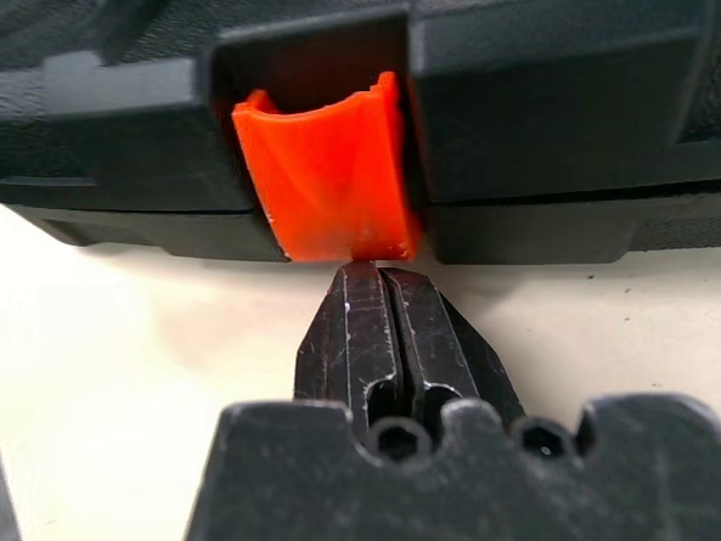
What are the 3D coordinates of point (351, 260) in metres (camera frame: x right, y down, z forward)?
(-0.002, -0.002, 0.092)

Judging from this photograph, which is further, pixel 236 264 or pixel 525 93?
pixel 236 264

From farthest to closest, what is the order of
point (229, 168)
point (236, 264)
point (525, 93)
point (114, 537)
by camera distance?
point (236, 264), point (114, 537), point (229, 168), point (525, 93)

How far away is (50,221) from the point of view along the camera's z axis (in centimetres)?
13.5

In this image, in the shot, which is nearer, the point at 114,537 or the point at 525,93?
the point at 525,93

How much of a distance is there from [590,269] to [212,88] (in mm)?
87

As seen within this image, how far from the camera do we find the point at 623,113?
0.203 feet

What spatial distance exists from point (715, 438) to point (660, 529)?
0.012 m

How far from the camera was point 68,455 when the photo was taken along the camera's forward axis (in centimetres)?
11.8

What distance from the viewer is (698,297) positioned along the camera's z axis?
0.327ft

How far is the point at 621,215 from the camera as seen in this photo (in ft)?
0.264

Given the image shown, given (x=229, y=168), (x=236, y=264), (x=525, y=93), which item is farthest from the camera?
(x=236, y=264)

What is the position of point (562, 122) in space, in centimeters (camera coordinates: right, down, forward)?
(2.7, -2.0, 6.4)

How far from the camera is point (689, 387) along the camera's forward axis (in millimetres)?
92

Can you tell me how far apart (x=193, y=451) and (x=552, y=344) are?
84 millimetres

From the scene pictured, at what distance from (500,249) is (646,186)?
0.032 meters

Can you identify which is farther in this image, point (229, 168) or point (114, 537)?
point (114, 537)

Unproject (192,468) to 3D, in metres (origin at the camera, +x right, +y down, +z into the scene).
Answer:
(-0.038, 0.045, 0.108)

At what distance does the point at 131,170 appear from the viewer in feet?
0.284

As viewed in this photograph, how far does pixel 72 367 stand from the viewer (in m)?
0.133

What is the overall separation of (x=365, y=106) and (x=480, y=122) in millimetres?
16

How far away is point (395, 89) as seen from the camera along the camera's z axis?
6.9 cm

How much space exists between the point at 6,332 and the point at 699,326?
18.8 cm
